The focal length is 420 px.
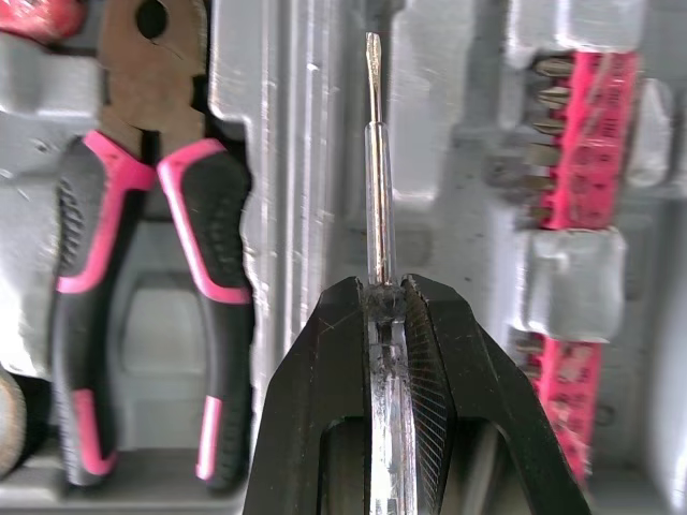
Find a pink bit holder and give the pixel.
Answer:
[585, 140]

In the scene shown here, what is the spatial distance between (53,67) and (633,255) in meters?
0.173

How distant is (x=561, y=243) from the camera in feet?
0.381

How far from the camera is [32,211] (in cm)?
11.0

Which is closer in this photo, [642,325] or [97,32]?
[97,32]

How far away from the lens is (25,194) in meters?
0.110

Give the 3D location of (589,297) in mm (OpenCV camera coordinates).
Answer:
(69, 12, 118)

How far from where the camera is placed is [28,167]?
11.4 cm

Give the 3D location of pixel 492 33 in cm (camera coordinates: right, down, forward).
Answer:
(3.9, -6.1, 11.4)

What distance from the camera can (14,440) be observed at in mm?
118

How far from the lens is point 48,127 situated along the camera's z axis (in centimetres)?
11.3

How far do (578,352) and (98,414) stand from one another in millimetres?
138

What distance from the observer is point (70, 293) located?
111 mm

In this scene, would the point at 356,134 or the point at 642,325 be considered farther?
the point at 642,325

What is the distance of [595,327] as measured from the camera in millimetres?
117

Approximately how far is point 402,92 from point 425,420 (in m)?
0.080

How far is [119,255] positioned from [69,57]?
0.053m
